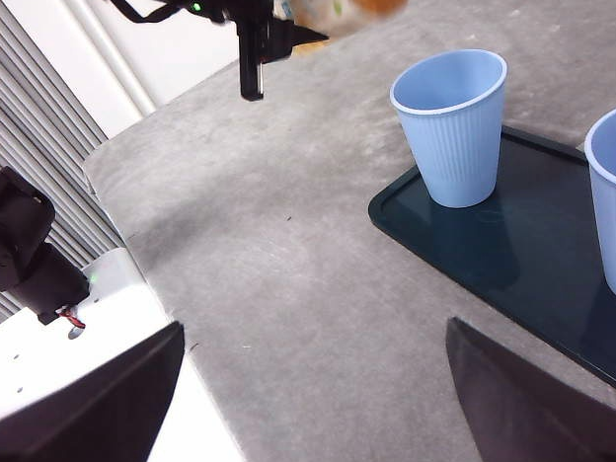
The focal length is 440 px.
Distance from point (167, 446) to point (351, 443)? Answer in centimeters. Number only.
13.9

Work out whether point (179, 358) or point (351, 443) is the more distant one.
point (351, 443)

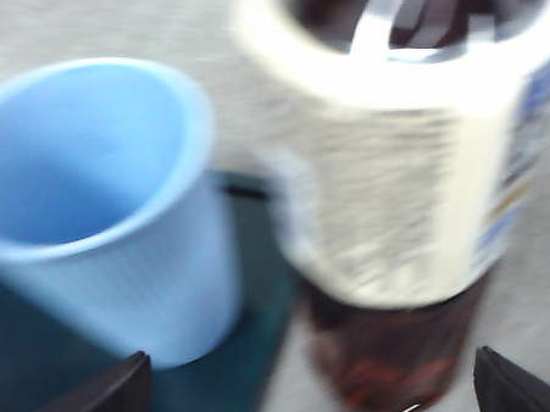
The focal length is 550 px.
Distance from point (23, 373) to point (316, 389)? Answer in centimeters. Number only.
12.8

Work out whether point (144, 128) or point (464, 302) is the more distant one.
point (144, 128)

